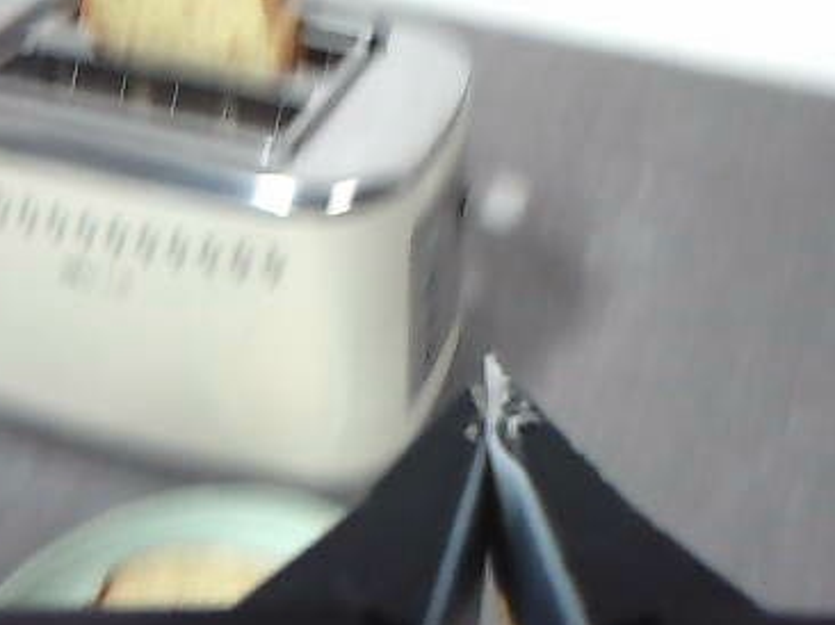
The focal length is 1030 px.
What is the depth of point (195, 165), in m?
0.390
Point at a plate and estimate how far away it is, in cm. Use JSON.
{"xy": [65, 569], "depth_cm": 43.1}
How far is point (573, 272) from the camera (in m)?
0.635
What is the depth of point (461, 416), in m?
0.119
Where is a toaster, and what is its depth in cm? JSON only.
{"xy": [179, 240], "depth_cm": 40.1}
